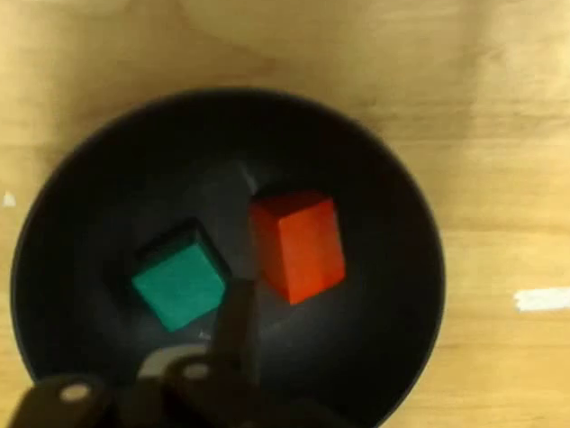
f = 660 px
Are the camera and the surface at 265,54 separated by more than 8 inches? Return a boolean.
true
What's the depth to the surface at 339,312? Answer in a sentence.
It's 13.2 inches away.
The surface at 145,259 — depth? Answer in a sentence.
It's about 12.3 inches away.
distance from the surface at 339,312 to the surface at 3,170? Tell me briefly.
~6.8 inches
